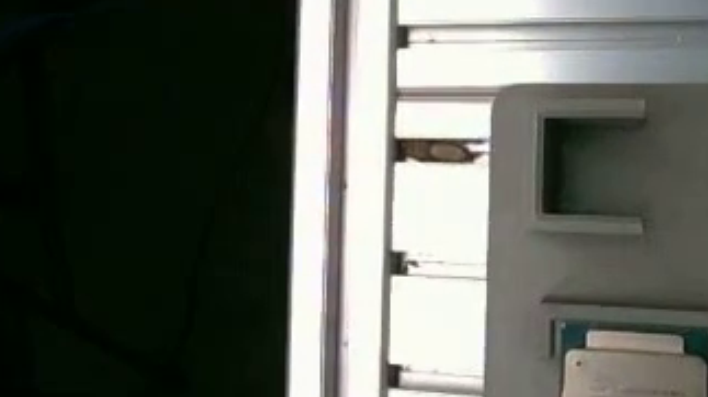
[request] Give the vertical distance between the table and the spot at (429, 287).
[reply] Its height is 0mm.
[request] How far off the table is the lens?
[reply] The camera is at 290mm.
